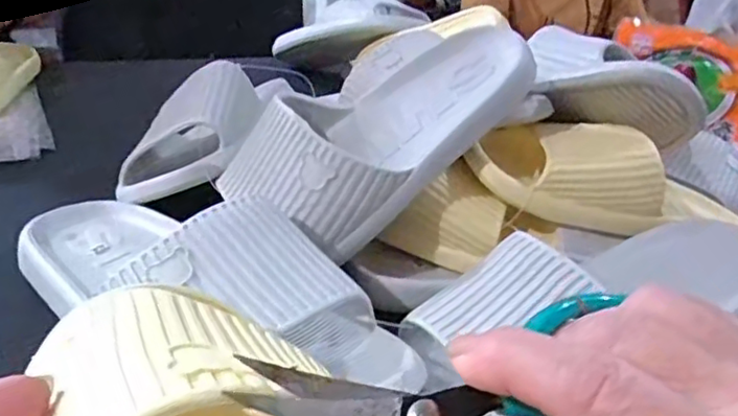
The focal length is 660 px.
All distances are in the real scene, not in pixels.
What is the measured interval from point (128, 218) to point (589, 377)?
0.37m

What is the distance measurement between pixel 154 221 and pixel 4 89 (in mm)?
307

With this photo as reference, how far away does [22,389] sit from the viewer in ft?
0.51

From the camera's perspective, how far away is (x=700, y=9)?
6.740ft

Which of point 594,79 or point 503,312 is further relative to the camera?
point 594,79

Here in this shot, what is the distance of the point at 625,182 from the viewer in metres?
0.45

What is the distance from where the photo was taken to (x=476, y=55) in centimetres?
45.8

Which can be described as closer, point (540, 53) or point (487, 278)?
point (487, 278)

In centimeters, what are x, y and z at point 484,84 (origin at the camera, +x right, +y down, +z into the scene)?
(7.7, -8.3, 43.9)

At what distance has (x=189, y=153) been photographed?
58.8cm

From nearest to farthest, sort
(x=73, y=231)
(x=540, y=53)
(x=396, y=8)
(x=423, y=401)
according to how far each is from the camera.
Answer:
(x=423, y=401), (x=73, y=231), (x=540, y=53), (x=396, y=8)

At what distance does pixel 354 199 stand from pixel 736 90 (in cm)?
60.3

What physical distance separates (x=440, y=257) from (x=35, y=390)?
33.4 centimetres

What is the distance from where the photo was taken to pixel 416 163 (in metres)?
0.42

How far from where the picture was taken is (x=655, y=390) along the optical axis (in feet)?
0.48

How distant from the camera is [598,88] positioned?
483 millimetres

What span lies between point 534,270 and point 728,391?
217mm

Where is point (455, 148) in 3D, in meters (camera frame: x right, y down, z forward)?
(0.057, -0.039, 0.435)

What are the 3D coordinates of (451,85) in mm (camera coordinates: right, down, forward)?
(57, -86, 459)

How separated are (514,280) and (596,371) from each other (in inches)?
8.85

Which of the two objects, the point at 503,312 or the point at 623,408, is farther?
the point at 503,312

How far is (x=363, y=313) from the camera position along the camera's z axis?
1.156ft

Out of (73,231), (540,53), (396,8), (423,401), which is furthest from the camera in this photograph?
(396,8)
